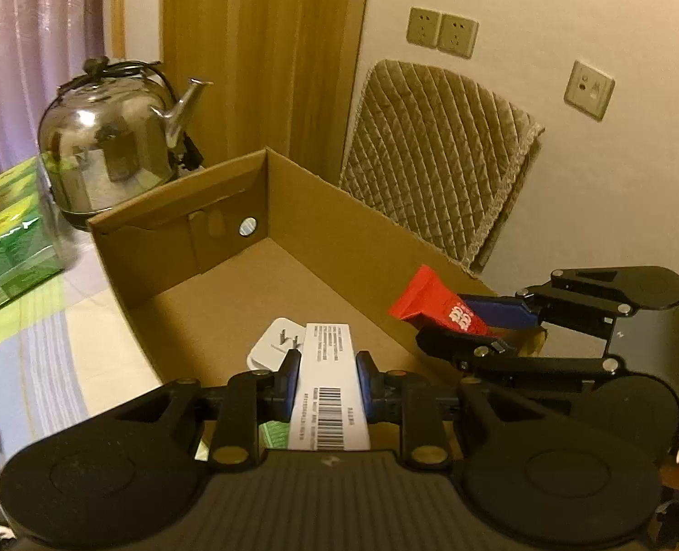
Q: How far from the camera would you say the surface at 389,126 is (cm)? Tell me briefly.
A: I'd estimate 71.8 cm.
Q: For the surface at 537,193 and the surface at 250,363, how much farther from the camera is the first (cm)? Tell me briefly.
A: Something like 30.3 cm.
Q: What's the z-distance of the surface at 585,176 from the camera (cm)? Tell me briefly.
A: The depth is 50.4 cm.
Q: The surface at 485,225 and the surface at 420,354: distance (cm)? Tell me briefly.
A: Around 40.3 cm.
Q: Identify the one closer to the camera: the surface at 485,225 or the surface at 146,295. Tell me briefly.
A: The surface at 146,295.
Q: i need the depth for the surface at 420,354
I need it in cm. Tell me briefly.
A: The surface at 420,354 sits about 33.4 cm away.
